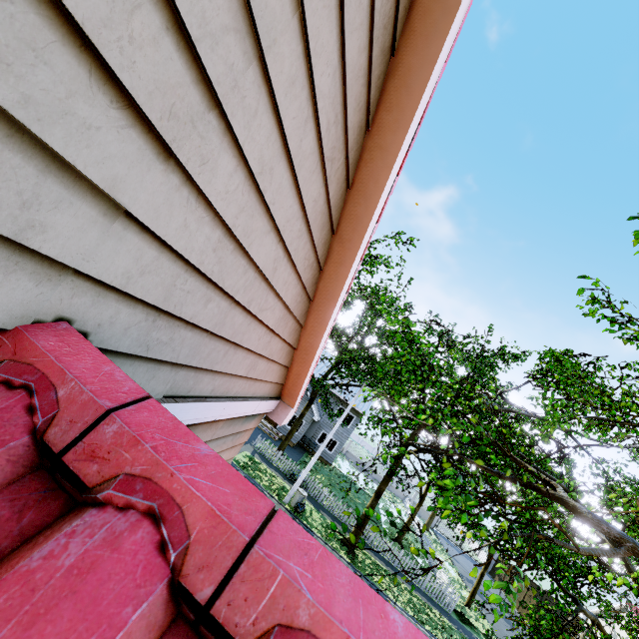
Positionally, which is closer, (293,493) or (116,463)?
(116,463)

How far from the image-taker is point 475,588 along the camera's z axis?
2217 cm

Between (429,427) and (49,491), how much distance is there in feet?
19.1

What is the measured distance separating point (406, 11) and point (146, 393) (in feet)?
7.76

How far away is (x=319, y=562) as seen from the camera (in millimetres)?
809

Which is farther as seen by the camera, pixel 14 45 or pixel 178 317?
pixel 178 317

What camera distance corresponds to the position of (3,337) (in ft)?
3.11

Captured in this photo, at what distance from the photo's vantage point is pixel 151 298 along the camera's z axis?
54.5 inches

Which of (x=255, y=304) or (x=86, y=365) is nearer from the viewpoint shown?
(x=86, y=365)

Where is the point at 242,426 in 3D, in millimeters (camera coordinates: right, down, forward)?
(-973, 1350, 4020)

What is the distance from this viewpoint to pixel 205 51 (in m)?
0.98

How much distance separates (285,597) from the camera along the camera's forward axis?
71 centimetres

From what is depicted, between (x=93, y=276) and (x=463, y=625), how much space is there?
27.7 metres

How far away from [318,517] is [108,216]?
73.0ft

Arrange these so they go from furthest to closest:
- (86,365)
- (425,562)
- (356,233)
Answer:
(425,562) → (356,233) → (86,365)

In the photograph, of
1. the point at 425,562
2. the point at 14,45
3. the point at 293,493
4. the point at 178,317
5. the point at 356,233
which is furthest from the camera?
the point at 425,562

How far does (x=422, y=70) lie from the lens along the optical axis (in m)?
1.92

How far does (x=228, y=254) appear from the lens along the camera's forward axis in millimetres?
1690

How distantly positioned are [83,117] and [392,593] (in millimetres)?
22629

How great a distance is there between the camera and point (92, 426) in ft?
2.81

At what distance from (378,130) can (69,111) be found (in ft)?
6.34

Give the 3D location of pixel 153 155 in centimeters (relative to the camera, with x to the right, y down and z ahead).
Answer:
(-54, -54, 104)

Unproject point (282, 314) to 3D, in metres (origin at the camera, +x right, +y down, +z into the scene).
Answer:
(-0.34, -0.05, 2.90)
